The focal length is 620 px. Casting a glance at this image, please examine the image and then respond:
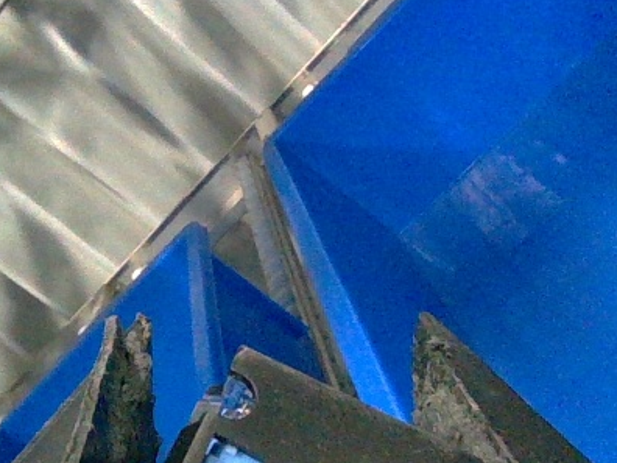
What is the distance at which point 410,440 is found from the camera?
0.262 feet

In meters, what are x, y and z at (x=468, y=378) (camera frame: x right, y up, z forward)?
(0.020, -0.019, 0.084)

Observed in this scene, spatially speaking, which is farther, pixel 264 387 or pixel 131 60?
pixel 131 60

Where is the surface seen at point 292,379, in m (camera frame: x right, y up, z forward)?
(-0.002, -0.019, 0.082)

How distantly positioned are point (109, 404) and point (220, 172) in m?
0.973

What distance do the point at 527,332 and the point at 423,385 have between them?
38.5 cm

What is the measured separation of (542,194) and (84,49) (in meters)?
0.738

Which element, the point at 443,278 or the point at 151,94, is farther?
the point at 151,94

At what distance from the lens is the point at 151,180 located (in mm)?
1051

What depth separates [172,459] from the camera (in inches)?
2.95

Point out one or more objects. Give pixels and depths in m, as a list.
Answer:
- box floor (577,206): 0.482 m

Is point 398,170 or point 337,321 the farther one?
point 398,170

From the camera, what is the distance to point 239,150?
1019mm

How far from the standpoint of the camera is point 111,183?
104.3 cm

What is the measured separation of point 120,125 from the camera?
3.296 feet

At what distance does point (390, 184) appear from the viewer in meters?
0.562

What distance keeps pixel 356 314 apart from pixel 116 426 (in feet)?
0.824

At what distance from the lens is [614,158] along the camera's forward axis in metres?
0.480
